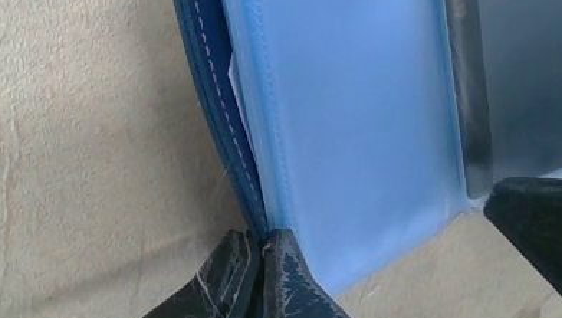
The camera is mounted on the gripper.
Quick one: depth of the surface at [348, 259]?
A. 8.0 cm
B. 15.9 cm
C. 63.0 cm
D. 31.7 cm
B
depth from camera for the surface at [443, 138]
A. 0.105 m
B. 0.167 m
B
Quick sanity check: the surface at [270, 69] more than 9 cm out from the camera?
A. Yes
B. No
A
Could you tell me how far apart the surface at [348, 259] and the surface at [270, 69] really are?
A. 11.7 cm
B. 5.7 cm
B
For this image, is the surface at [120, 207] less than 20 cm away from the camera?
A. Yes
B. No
A
